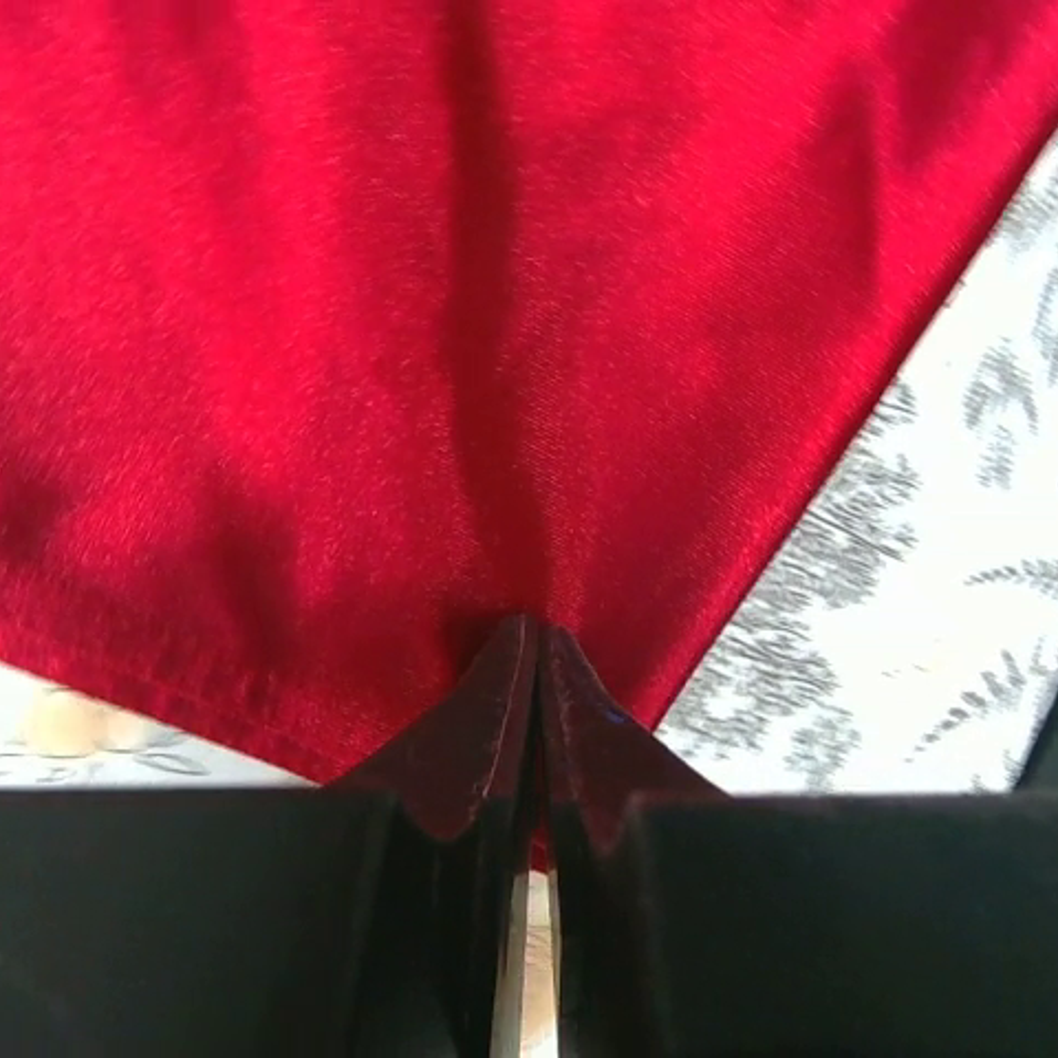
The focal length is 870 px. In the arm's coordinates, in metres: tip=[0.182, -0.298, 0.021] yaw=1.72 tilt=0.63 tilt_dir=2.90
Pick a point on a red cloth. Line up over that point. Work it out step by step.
Red cloth: at (305, 340)
Spot straight below the gripper: (534, 637)
Offset right in the image ≈ -0.035 m
Offset up in the image ≈ 0.052 m
Image right, in the arm's axes = (cos(yaw), sin(yaw)) = (cos(1.72), sin(1.72)) = (-0.149, 0.989)
Image up, in the arm's axes = (-sin(yaw), cos(yaw)) = (-0.989, -0.149)
Move = offset right × image right + offset up × image up = -0.035 × (-0.149, 0.989) + 0.052 × (-0.989, -0.149) = (-0.046, -0.042) m
Goal = tip + move = (0.182, -0.298) + (-0.046, -0.042) = (0.136, -0.340) m
Length of the move = √((-0.046)² + (-0.042)²) = 0.062 m
Already lined up (within 0.02 m)? 0.062 ≥ 0.02, so no
